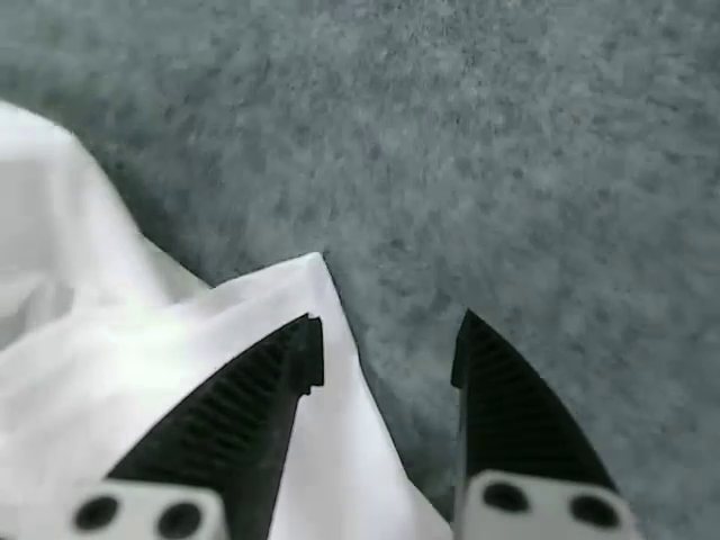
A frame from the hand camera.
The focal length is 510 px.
depth order pixel [522, 434] vs pixel [656, 303] - farther: pixel [656, 303]
camera depth of pixel [507, 96]: 141 millimeters
pixel [79, 264] range from camera: 136 millimeters
pixel [414, 380] z distance from camera: 159 millimeters
